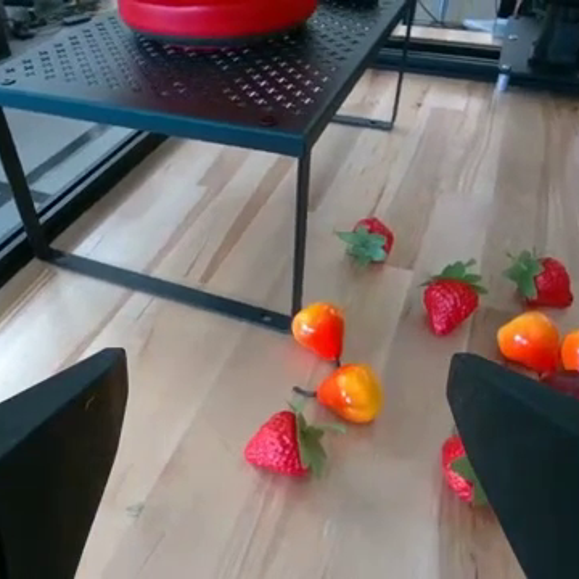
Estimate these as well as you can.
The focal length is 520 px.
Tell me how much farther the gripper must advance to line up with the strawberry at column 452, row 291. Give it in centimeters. 21.1
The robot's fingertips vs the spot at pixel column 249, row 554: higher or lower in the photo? higher
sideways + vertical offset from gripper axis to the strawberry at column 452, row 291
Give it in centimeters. right by 11.8, down by 5.5
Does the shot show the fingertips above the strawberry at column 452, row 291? no
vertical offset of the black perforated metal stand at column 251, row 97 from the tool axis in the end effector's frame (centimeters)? up by 5.9
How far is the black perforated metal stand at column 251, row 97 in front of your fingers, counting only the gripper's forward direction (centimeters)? 20.8
